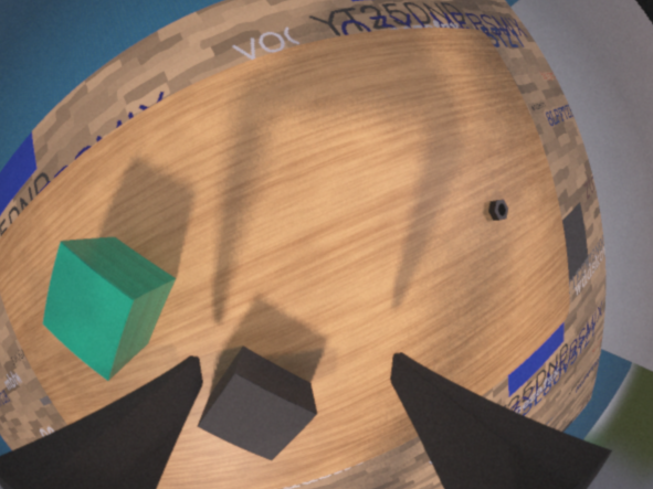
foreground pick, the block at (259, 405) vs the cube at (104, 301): The cube.
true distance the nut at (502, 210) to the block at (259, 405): 0.18 m.
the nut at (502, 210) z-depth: 0.15 m.
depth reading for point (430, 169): 0.14 m.
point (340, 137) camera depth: 0.13 m.
